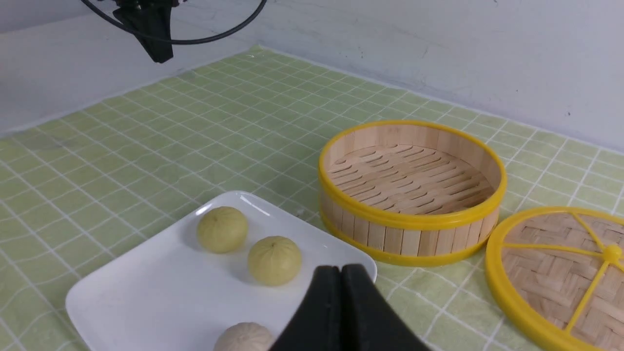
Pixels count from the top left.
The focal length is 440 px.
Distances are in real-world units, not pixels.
Please determine how far apart point (x=562, y=185) and point (x=416, y=276) are. Answer in a sentence.
That's roughly 28 cm.
Please determine how far apart point (x=238, y=302) and point (x=415, y=61) are. Answer in a sentence.
That's roughly 59 cm.
Please determine how far apart point (x=603, y=62) and point (x=204, y=50) are. Answer in a sentence.
That's roughly 84 cm.
what is distance of point (x=562, y=185) to the camera
Tell me briefly.
60 cm from the camera.
camera to point (x=415, y=61) distance pls
Tell me briefly.
Estimated at 84 cm.
Determine whether point (x=238, y=302) is located at a distance greater than 60 cm from the camera. Return a boolean.
False
